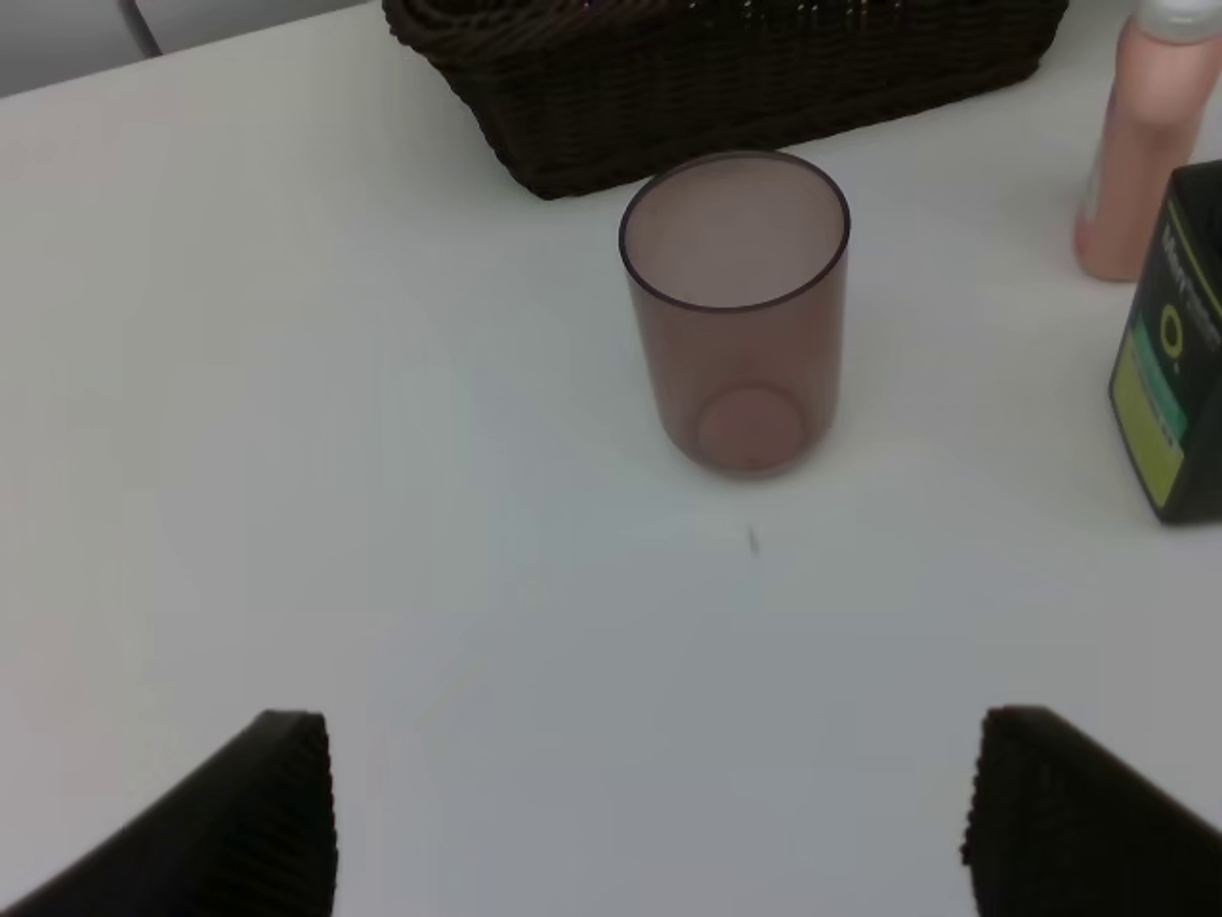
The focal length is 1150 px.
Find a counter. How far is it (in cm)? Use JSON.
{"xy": [346, 440], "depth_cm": 43.5}
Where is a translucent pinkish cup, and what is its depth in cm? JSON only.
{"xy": [736, 316], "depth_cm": 32.4}
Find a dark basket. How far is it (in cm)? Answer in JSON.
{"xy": [726, 79], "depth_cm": 45.7}
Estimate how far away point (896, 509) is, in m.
0.391
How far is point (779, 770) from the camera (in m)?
0.344
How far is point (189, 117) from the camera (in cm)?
55.7
